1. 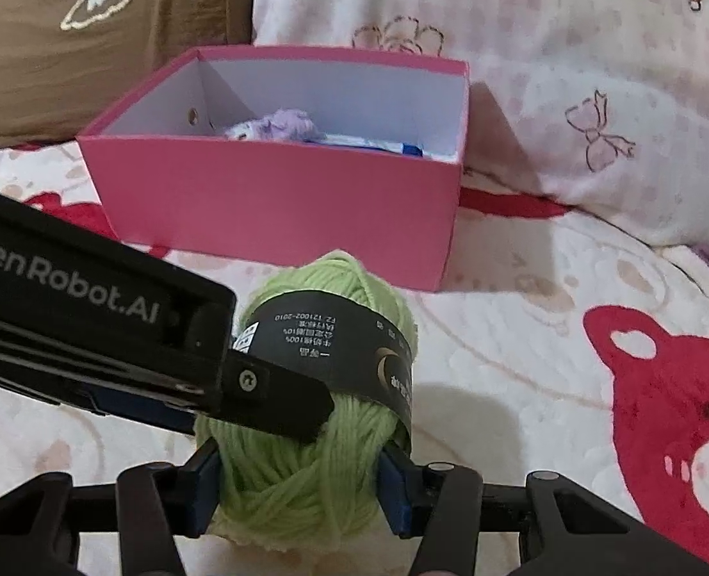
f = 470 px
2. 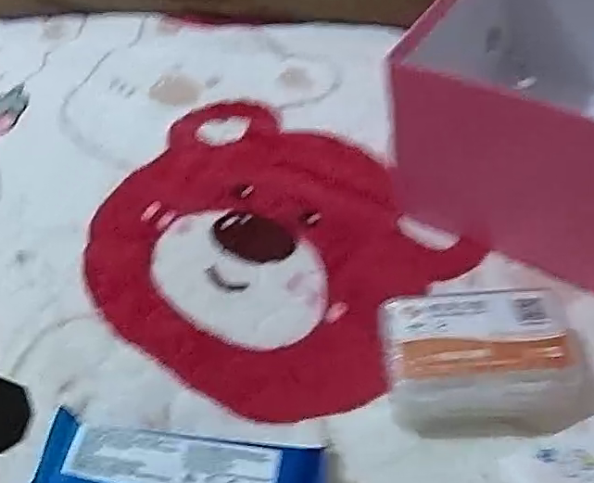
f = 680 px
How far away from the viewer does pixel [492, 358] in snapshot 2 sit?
292 mm
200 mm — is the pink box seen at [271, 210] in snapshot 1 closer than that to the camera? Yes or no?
no
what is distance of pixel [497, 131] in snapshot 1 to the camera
425 mm
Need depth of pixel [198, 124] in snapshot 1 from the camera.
481 mm
